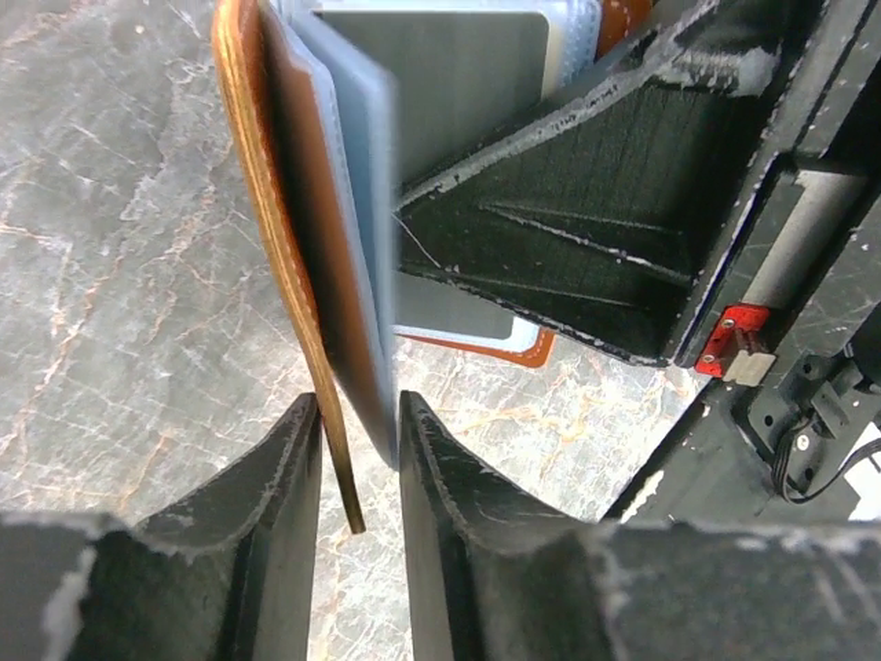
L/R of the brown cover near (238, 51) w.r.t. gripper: left
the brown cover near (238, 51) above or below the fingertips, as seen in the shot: above
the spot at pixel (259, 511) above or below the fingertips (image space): below
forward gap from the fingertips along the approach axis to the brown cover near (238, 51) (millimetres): 27
